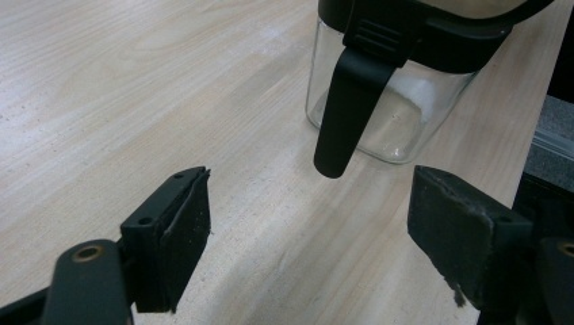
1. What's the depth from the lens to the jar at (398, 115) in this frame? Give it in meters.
0.139 m
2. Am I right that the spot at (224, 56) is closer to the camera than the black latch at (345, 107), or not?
nope
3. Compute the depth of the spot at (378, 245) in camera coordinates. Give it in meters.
0.142 m
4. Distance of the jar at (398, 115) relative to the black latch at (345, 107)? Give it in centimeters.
3.8 cm
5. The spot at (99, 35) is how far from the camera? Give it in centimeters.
22.3 cm
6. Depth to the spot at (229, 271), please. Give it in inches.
5.2 in
